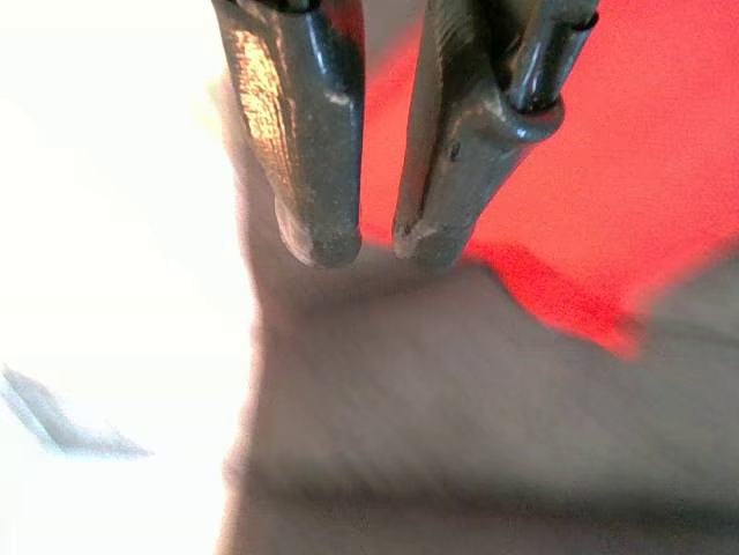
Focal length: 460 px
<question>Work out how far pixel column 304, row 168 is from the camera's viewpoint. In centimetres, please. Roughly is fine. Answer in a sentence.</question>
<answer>From where the picture was taken, pixel column 304, row 168 is about 6 cm away.</answer>
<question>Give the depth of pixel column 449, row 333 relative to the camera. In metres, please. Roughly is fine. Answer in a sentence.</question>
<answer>The camera is separated from pixel column 449, row 333 by 0.46 m.</answer>
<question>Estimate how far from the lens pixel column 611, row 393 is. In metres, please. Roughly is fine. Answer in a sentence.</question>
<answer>The z-distance from the camera to pixel column 611, row 393 is 0.47 m.</answer>
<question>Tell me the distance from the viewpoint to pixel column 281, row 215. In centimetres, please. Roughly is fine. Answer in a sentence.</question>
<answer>The estimated depth of pixel column 281, row 215 from the camera is 8 cm.</answer>
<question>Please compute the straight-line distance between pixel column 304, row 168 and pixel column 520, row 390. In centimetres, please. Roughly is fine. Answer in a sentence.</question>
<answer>The real-world distance between pixel column 304, row 168 and pixel column 520, row 390 is approximately 44 cm.</answer>
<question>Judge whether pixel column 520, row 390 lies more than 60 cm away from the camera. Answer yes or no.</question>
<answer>No.</answer>
